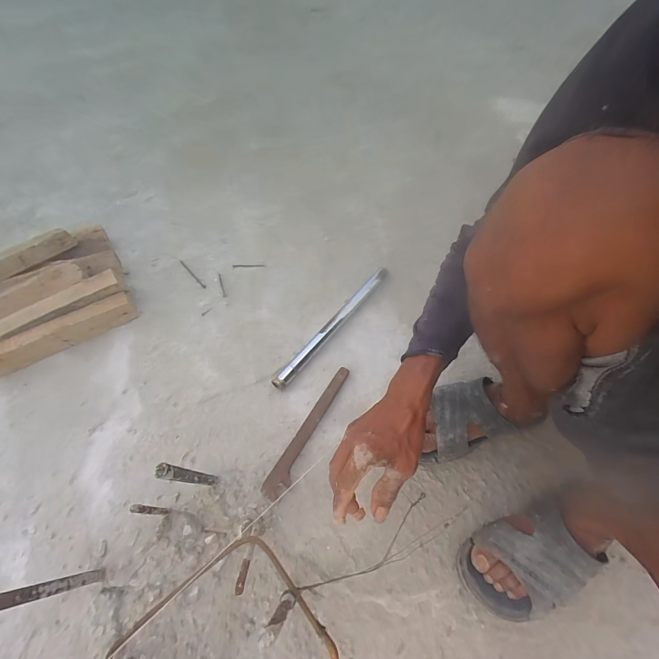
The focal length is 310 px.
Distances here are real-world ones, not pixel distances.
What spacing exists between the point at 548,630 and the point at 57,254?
106.4 cm

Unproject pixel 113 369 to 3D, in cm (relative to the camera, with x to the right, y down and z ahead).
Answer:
(-40.0, 7.5, 57.3)

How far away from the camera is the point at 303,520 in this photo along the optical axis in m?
0.46

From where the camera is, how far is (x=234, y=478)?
484 millimetres

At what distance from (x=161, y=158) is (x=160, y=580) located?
110.1cm

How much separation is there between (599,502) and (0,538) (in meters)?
0.82

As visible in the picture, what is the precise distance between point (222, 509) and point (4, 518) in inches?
12.68

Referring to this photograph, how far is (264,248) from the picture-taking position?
756 millimetres

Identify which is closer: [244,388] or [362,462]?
[362,462]

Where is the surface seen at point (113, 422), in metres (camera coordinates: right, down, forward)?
(-0.368, 0.158, 0.526)

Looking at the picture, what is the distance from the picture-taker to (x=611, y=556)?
446 mm

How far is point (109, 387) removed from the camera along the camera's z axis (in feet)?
1.82

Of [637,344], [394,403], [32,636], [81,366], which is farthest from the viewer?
[81,366]

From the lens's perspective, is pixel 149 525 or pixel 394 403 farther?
pixel 149 525

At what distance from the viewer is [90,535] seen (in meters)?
0.44

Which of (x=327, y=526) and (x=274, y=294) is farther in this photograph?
(x=274, y=294)

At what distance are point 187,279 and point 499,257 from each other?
0.66m

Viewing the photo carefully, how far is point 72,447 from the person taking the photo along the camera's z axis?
0.51 m

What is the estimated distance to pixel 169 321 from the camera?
2.091 feet

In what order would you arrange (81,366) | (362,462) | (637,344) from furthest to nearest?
(81,366) → (362,462) → (637,344)

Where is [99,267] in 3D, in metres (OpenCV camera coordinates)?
(-0.496, -0.133, 0.666)

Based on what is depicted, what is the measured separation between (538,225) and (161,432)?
22.74 inches

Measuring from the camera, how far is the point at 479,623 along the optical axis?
405mm
